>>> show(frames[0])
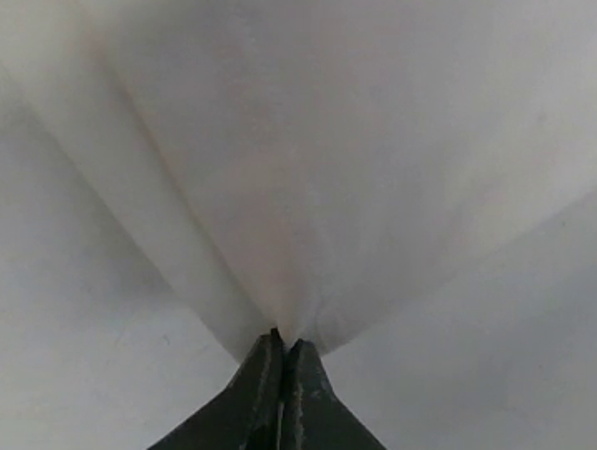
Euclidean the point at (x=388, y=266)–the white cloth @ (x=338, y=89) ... 1.9 inches
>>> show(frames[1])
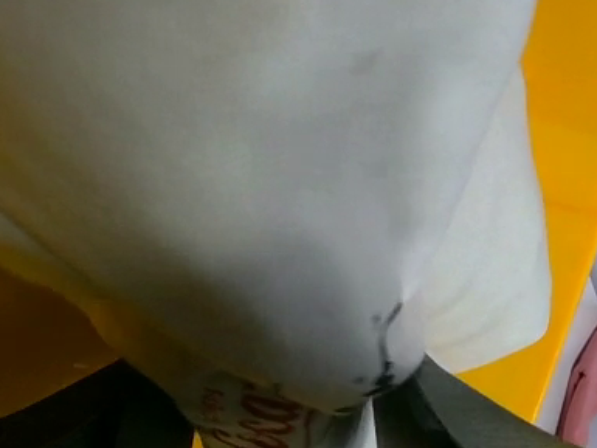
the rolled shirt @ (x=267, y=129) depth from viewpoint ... 3.4 inches
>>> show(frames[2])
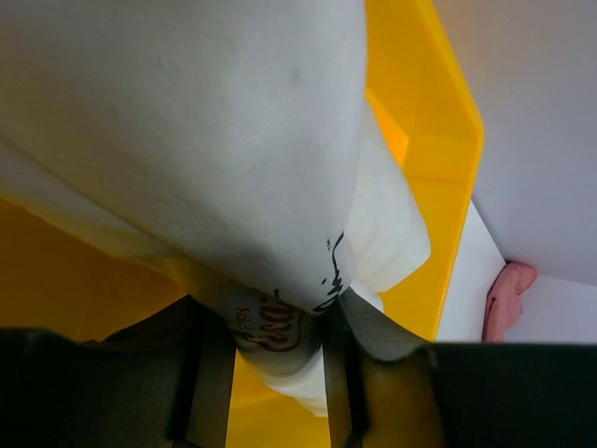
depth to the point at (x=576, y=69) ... 9.4 inches
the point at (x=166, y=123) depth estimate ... 2.5 inches
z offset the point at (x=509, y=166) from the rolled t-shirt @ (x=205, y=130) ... 13.3 inches
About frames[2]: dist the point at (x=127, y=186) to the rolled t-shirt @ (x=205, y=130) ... 0.7 inches
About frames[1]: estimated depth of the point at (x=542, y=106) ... 10.8 inches
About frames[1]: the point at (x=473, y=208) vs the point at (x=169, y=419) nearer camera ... the point at (x=169, y=419)
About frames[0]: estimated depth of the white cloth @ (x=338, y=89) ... 5.7 inches
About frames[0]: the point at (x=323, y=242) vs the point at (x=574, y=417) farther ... the point at (x=574, y=417)
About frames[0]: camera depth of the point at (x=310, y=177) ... 6.1 inches
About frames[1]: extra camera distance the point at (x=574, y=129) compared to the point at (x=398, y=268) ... 7.2 inches
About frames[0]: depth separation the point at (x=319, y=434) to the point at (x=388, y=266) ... 3.1 inches
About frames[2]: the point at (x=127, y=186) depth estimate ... 2.7 inches
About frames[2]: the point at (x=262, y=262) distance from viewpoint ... 3.3 inches
